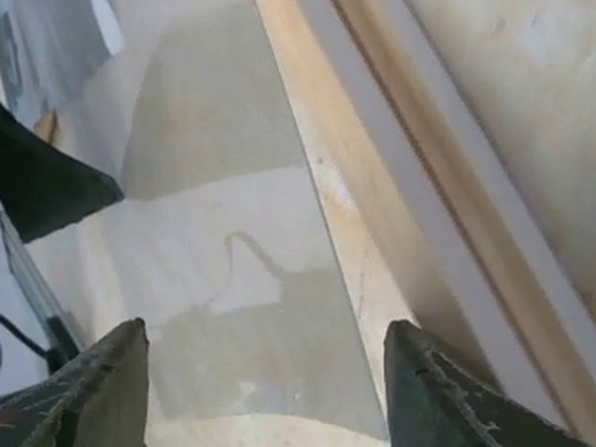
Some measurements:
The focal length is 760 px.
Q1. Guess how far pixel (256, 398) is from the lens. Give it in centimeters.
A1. About 28.7 cm.

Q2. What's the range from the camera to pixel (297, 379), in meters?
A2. 0.250 m or so.

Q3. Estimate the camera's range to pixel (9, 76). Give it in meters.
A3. The depth is 0.527 m.

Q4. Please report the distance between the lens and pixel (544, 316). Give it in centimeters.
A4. Its depth is about 13.4 cm.

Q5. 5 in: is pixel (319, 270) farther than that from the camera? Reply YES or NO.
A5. YES.

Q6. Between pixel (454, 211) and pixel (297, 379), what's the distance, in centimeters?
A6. Roughly 12.3 cm.

